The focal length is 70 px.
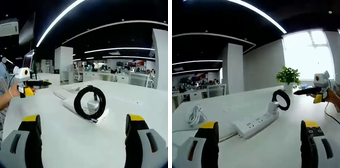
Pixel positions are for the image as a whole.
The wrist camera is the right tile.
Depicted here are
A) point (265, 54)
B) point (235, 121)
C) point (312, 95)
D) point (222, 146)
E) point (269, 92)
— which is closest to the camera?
point (222, 146)

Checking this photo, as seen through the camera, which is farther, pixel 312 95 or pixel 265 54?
pixel 265 54

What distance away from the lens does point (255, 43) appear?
3055mm

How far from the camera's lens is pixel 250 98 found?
69.5 centimetres

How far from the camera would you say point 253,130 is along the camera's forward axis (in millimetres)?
210

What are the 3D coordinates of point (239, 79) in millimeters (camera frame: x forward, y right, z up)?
(2976, -662, 181)

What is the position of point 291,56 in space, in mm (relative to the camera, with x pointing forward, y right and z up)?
(2215, 1190, 957)

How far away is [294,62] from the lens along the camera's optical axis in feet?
7.107

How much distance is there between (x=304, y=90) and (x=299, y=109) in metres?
0.121

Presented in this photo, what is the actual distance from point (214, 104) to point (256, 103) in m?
0.359

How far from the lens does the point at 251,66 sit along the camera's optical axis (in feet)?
11.447

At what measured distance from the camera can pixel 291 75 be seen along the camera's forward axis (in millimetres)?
920

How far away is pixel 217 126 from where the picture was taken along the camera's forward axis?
90mm

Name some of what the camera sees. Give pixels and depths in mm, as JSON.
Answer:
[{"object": "power strip", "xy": [254, 123], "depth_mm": 236}, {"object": "desk", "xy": [289, 140], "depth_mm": 153}]

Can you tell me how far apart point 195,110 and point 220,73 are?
5.024 meters

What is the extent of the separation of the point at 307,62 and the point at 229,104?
7.778 feet

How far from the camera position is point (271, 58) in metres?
2.696

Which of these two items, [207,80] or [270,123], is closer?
[270,123]
